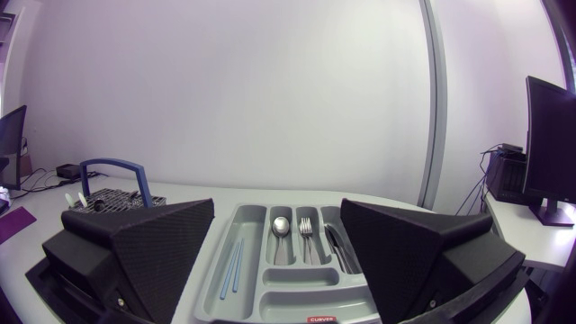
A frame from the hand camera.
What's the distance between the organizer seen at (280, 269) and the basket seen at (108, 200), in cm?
39.4 cm

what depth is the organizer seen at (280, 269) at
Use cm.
30.5 cm

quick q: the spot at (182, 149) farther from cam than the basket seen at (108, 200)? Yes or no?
yes

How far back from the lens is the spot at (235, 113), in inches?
30.3 in

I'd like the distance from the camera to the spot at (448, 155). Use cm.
79.6 cm

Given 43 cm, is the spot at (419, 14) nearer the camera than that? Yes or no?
no

